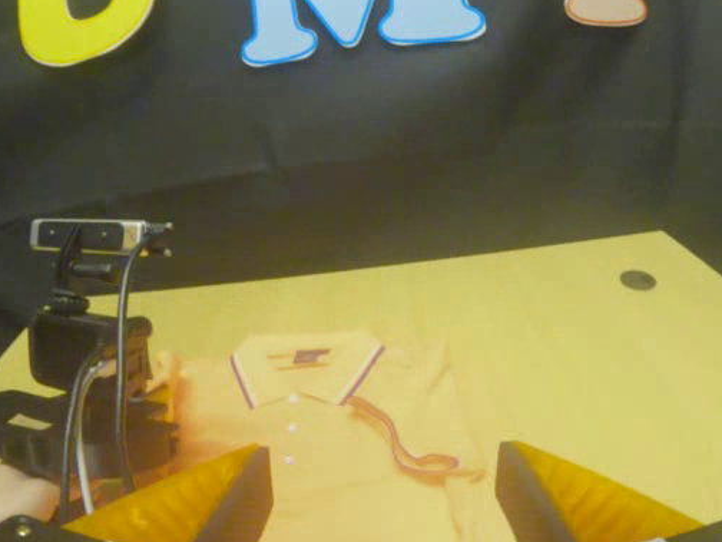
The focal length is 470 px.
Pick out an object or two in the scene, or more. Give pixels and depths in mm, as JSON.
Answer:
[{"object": "bare table", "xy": [696, 390], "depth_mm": 357}, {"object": "folded sleeve", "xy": [411, 449], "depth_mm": 357}]

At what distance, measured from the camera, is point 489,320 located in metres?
0.530

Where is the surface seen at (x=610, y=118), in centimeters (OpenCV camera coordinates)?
(38.3, -26.5, 59.2)

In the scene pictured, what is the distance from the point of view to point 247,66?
0.586m

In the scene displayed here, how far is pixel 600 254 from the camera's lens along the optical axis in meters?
0.623

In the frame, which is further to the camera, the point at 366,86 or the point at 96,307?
the point at 96,307

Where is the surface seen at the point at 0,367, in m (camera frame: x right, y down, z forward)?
(-0.539, 0.167, 0.508)

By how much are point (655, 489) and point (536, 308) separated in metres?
0.300

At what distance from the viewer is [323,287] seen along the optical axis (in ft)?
2.127

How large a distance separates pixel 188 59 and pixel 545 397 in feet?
2.240

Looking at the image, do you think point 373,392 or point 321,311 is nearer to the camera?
point 373,392

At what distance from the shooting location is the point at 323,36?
1.853ft

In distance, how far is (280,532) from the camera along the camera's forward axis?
0.994 ft

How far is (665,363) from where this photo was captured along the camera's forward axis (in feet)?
1.324

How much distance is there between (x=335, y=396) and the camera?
439 millimetres

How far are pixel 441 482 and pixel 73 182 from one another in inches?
29.11

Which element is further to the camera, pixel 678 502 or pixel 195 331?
pixel 195 331

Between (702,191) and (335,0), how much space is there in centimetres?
67.9
